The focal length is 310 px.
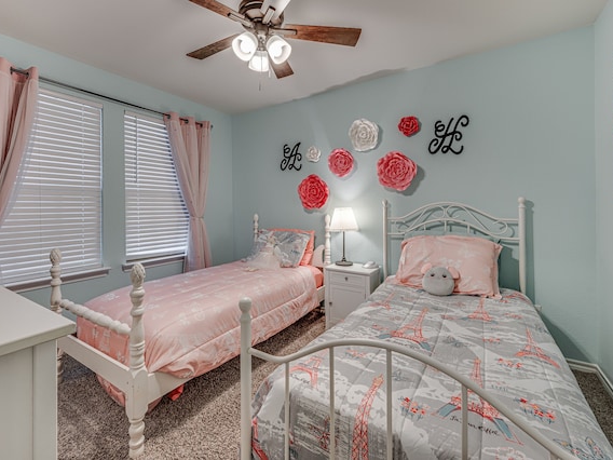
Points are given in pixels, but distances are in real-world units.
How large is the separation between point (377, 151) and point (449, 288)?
157 cm

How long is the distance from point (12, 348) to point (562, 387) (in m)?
1.74

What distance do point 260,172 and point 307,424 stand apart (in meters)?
3.32

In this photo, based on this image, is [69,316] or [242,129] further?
[242,129]

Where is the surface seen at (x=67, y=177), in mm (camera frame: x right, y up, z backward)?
(-2119, 462, -2623)

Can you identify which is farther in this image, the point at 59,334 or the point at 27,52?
the point at 27,52

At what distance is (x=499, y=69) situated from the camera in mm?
2640

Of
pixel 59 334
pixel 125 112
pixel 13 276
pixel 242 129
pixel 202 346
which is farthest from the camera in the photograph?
pixel 242 129

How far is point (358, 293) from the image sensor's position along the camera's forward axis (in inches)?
116

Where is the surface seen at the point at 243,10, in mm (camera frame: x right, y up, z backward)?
(-364, 1254, -1741)

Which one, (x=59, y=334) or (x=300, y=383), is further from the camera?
(x=300, y=383)

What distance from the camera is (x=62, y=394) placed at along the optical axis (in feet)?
6.54

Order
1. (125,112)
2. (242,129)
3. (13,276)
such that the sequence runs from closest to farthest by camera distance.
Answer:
1. (13,276)
2. (125,112)
3. (242,129)

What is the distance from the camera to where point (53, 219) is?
8.36 ft

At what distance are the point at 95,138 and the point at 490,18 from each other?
11.1 ft

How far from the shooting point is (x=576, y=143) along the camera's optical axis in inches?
95.0

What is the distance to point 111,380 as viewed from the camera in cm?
164

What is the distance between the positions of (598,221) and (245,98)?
11.4 ft

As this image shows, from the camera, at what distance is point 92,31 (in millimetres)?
2216

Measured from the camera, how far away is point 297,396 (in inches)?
45.5

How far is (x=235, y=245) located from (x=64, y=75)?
2.59 metres

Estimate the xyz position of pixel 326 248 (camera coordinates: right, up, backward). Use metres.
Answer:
(0.22, -0.21, -3.48)

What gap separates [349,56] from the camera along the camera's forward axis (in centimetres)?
268
